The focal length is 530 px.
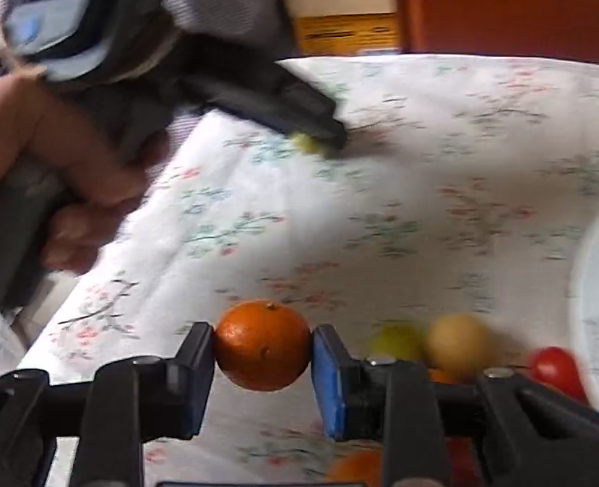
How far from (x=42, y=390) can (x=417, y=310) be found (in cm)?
18.6

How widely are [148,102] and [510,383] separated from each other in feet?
0.602

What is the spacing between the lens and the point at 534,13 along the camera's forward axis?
1.050ft

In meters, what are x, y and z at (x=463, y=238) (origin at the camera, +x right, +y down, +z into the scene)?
(0.084, -0.002, 0.266)

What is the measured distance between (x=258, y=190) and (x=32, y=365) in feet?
0.536

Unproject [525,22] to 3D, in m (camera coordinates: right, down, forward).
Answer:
(0.160, -0.150, 0.328)

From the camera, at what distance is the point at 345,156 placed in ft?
1.081

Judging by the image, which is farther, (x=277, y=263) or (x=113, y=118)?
(x=277, y=263)

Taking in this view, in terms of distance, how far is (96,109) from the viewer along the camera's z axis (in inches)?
7.76

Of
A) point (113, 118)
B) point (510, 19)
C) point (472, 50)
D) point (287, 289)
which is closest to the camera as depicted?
point (113, 118)

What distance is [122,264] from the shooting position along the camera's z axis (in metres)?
0.289

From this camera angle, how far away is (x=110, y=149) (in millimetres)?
199

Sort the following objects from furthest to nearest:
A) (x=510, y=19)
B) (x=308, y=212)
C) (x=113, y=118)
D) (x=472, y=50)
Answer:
(x=472, y=50)
(x=510, y=19)
(x=308, y=212)
(x=113, y=118)

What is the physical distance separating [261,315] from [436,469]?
80 mm

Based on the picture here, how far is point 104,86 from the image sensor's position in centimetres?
19.7

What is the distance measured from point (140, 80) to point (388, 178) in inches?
6.35

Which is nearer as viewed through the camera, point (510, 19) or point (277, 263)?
point (277, 263)

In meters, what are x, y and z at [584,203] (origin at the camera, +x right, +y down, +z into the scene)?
(0.156, -0.019, 0.263)

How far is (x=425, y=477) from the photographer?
0.208 feet

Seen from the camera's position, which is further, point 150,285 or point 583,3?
point 583,3

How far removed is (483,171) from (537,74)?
0.107 m

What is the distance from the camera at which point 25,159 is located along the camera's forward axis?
186 mm

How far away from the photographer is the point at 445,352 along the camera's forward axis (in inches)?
7.99
